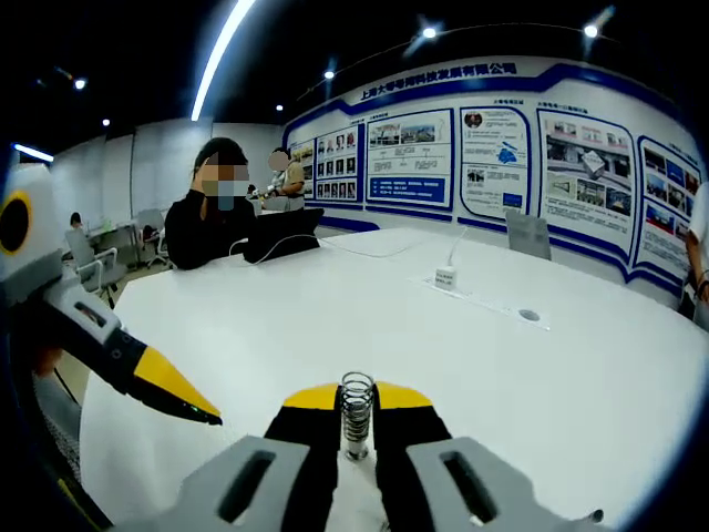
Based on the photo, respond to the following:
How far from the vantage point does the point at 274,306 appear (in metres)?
0.339

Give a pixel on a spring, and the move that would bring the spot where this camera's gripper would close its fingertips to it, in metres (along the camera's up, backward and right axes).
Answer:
(355, 413), offset (-0.011, 0.020, -0.006)

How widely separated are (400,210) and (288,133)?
3149mm

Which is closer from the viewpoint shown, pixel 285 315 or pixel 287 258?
pixel 285 315

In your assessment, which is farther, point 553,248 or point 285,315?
point 553,248

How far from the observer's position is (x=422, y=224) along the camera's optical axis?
2408 mm

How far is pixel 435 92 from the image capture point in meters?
1.763

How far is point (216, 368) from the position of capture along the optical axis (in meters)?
0.198

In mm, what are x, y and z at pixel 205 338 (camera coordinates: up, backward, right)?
(-82, -243, -196)

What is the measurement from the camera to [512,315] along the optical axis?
317 millimetres

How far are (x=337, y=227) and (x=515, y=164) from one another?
2612 mm

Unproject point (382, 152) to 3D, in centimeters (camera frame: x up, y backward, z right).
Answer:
(144.7, -249.4, 28.7)

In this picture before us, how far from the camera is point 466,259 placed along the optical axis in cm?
62.2

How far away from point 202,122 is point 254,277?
4.599 m

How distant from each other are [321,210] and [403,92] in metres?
2.409

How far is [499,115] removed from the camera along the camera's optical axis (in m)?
1.422

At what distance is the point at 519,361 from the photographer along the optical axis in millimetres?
212

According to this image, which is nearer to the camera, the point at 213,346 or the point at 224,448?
the point at 224,448
